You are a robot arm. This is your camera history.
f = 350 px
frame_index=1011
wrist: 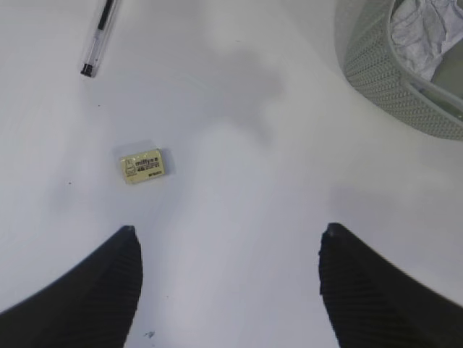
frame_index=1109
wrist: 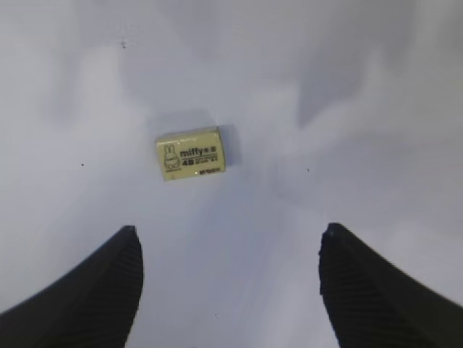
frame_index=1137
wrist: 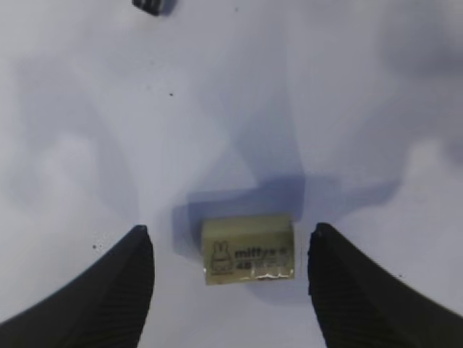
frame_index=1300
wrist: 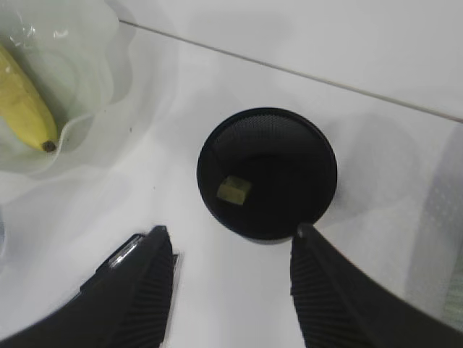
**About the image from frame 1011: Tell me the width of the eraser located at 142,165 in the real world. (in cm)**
2.2 centimetres wide.

